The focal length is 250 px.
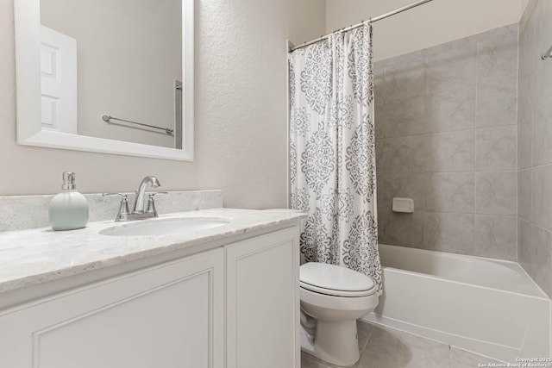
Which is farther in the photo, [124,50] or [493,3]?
[493,3]

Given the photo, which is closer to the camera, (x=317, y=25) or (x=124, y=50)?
(x=124, y=50)

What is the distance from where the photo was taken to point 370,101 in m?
1.57

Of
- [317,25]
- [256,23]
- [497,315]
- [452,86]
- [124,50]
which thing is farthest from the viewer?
[317,25]

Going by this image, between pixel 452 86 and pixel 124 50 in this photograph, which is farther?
pixel 452 86

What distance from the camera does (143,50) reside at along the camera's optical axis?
3.48 feet

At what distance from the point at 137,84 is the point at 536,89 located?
2064 mm

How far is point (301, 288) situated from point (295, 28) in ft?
6.20

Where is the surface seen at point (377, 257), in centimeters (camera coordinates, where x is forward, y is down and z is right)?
(158, 46, 63)

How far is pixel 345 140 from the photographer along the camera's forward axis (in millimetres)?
1600

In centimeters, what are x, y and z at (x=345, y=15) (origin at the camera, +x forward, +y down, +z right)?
(242, -160, 66)

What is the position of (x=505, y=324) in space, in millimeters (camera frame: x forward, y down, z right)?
(1305, 721, 1178)

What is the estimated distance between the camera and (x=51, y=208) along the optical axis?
675mm

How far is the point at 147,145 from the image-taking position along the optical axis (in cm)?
104

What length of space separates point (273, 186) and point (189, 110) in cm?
76

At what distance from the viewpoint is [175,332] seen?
0.56 m

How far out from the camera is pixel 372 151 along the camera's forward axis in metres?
1.58

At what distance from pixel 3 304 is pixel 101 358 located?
0.61ft

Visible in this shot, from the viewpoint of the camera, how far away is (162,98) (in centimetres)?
113

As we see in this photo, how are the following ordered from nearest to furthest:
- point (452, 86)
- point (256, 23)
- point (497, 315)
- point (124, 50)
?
point (124, 50) < point (497, 315) < point (256, 23) < point (452, 86)

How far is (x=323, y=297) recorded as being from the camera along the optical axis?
1237 millimetres

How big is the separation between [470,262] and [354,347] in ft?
3.98

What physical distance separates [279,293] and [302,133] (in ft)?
4.00
